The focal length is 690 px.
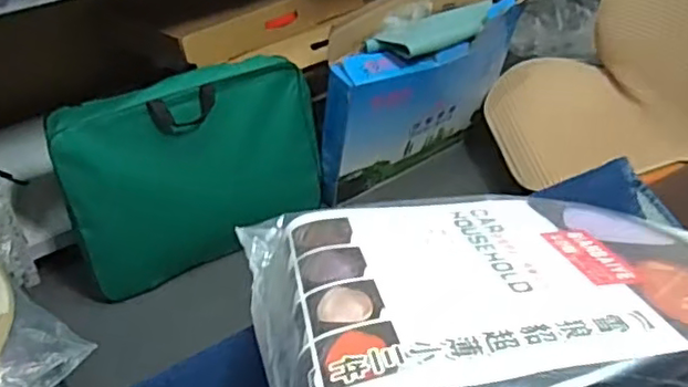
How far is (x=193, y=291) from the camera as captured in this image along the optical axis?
1656 mm

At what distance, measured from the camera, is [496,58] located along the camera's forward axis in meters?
1.94

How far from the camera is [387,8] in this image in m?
1.79

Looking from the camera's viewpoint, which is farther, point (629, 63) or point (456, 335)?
point (629, 63)

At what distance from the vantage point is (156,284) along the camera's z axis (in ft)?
5.44

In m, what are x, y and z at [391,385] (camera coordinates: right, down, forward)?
(0.024, 0.099, 0.357)

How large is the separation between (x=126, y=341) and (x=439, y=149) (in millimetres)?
1066

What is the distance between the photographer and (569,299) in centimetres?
41.7

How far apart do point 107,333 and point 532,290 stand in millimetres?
1417

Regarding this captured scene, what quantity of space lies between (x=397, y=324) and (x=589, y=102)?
1746mm

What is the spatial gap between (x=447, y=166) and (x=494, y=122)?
0.625ft

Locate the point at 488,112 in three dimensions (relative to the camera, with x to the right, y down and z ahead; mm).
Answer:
(428, -241, 2046)

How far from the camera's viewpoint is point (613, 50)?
6.495 ft

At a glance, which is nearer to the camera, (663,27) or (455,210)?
(455,210)

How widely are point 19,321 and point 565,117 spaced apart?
1507mm

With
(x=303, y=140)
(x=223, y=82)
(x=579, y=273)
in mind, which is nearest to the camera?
(x=579, y=273)

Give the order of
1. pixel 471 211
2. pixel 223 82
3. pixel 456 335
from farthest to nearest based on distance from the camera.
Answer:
pixel 223 82
pixel 471 211
pixel 456 335

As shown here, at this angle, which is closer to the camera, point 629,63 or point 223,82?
point 223,82

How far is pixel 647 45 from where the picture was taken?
1.90m

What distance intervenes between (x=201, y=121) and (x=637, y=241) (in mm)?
1240

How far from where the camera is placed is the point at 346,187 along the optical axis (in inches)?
74.12

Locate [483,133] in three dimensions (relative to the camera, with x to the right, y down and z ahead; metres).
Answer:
(0.438, -0.189, 2.163)

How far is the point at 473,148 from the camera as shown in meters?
2.17
